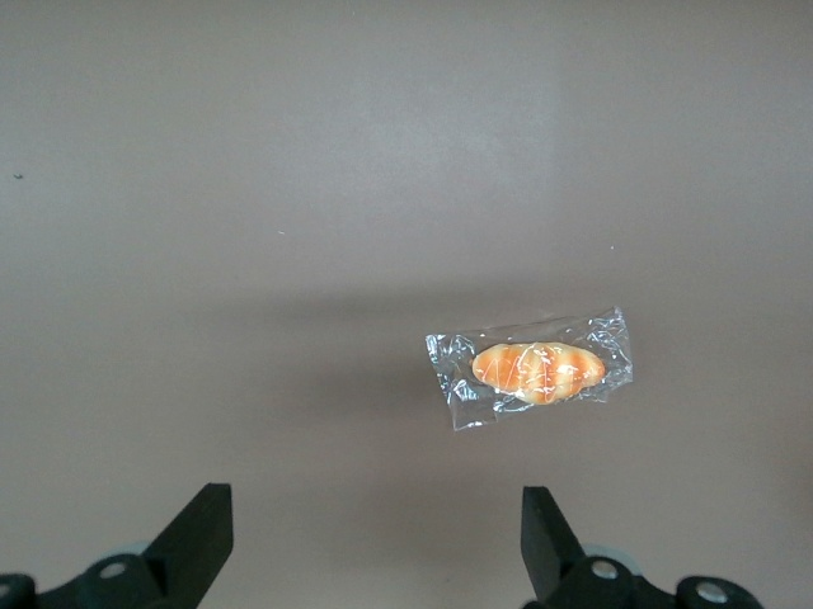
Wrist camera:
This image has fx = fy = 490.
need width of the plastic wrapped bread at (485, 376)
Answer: A gripper closing on the plastic wrapped bread at (485, 376) needs an opening of about 0.080 m.
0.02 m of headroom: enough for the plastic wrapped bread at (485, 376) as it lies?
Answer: no
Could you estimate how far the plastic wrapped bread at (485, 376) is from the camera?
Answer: The range from the camera to the plastic wrapped bread at (485, 376) is 0.491 m.
